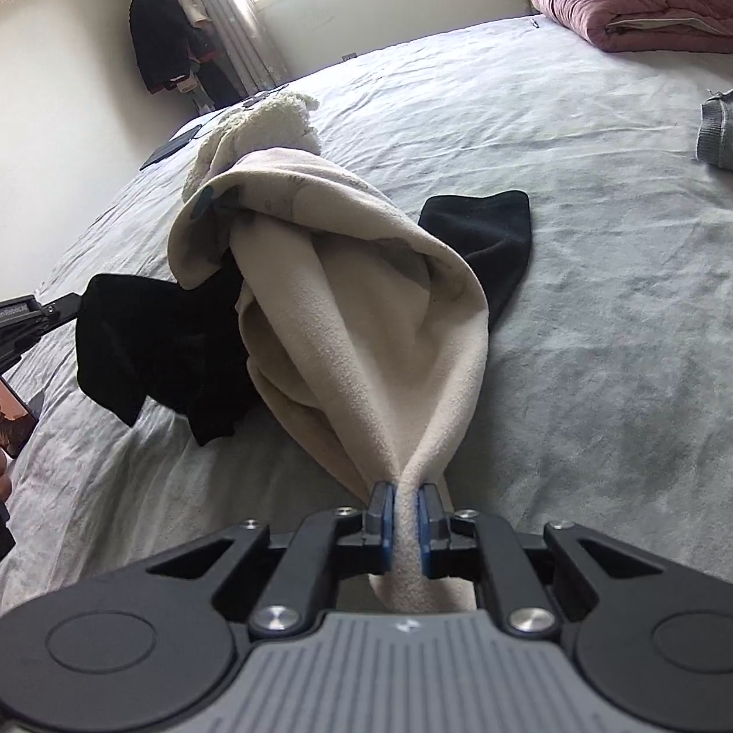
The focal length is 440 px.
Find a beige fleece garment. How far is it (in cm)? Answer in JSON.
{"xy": [364, 317], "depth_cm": 17.4}
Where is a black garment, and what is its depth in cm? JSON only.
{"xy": [155, 339], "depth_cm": 25.0}
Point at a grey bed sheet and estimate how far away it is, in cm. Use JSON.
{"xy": [675, 389], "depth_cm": 19.3}
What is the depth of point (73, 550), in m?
0.269
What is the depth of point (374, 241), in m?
0.177
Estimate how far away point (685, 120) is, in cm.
33.9
